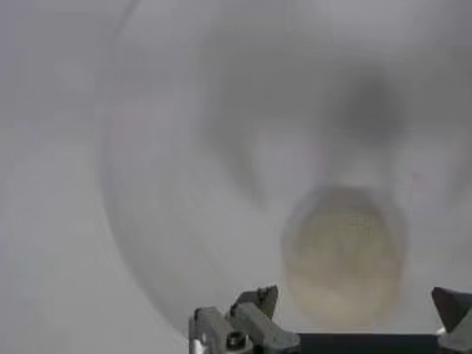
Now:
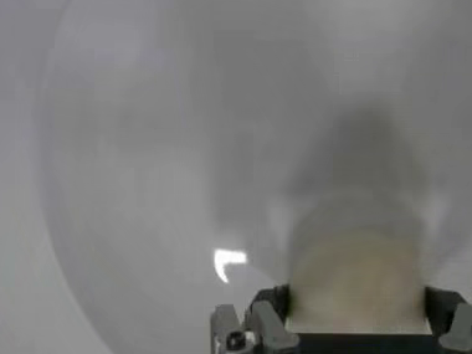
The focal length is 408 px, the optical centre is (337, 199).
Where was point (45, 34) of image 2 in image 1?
[107, 39]
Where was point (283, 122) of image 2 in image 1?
[292, 121]
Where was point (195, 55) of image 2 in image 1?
[226, 64]
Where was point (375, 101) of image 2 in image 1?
[366, 109]
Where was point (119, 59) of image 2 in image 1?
[168, 63]
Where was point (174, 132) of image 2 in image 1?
[206, 123]
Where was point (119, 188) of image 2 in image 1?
[160, 165]
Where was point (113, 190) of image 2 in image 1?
[155, 166]
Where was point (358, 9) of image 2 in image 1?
[357, 36]
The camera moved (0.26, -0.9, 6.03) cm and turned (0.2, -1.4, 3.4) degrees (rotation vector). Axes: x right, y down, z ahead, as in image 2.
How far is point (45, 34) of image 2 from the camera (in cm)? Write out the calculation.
Match in image 1: (107, 39)
Lens distortion: small
Without the rotation = (107, 39) rotated by (-0.2, 1.4, -3.4) degrees = (111, 56)
Disparity in x = 111 - 45 = 66 px
Pixels from centre = 111 - 337 = -226 px
Depth = (focal length * move right - pixels from centre * move ahead) / disparity = (408 * 0.26 - (-226) * 6.03) / 66 = (106.08 - (-1362.78)) / 66 = 1468.86 / 66 = 22.3 cm
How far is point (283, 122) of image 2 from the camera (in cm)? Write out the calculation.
Match in image 1: (292, 121)
Lens distortion: small
Without the rotation = (292, 121) rotated by (-0.2, 1.4, -3.4) degrees = (298, 125)
Disparity in x = 298 - 283 = 15 px
Pixels from centre = 298 - 337 = -39 px
Depth = (focal length * move right - pixels from centre * move ahead) / disparity = (408 * 0.26 - (-39) * 6.03) / 15 = (106.08 - (-235.17)) / 15 = 341.25 / 15 = 22.8 cm
